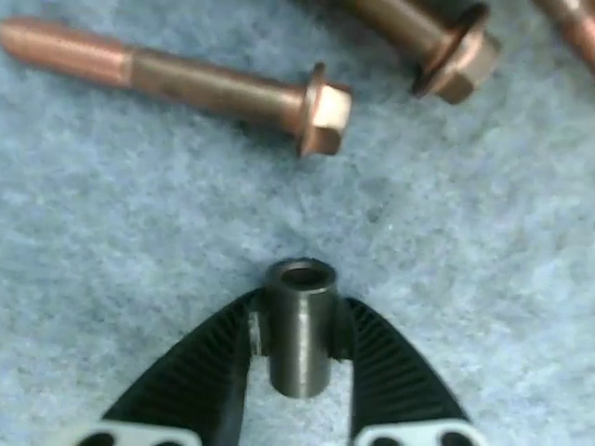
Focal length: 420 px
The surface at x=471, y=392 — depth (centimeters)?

13.1

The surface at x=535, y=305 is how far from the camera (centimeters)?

11.7

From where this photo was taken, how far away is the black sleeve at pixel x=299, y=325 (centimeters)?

9.9

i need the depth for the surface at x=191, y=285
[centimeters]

11.7

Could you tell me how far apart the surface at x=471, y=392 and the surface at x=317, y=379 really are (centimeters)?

5.6

